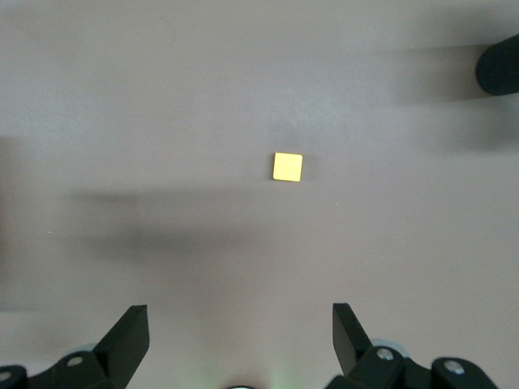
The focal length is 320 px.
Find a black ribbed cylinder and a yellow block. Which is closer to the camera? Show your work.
Black ribbed cylinder: pixel (498, 64), depth ≈ 52.8 cm
Yellow block: pixel (287, 164), depth ≈ 58.3 cm
Compare the depths: 52.8 < 58.3
Closer to the camera: black ribbed cylinder
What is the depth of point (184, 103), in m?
0.62
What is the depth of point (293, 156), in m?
0.58
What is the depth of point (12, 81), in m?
0.62
